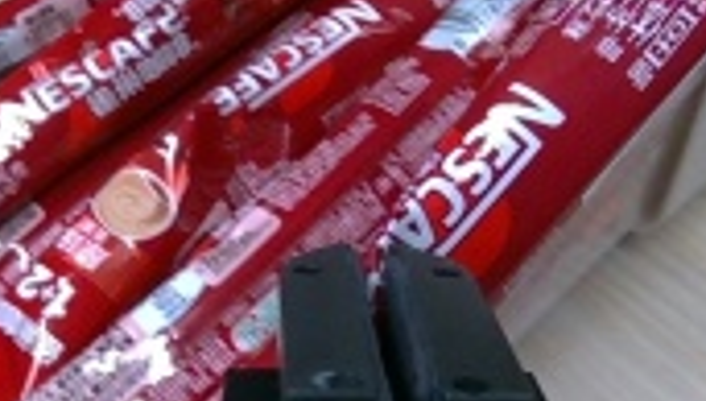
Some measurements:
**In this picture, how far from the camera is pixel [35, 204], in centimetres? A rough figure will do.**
~17 cm

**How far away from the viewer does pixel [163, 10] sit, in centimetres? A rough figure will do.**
~19 cm

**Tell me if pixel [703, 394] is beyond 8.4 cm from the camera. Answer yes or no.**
Yes

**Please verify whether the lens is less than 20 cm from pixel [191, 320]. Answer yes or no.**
Yes

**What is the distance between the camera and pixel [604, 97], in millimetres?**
~122 mm

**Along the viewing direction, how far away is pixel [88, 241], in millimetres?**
~163 mm

